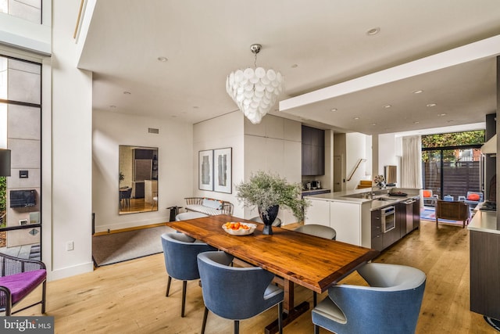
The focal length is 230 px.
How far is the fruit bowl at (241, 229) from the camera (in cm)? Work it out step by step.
Opposite edges: (221, 227), (256, 227)
True span: about 35.3 cm
Apparent span = 256 - 221 = 35 px
Distance from the camera = focal length * true span / apparent span = 230 * 35.3 / 35 = 232.0 cm
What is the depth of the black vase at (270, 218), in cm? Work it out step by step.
Opposite edges: (268, 206), (268, 235)
True span: about 28.9 cm
Apparent span = 235 - 206 = 29 px
Distance from the camera = focal length * true span / apparent span = 230 * 28.9 / 29 = 229.2 cm
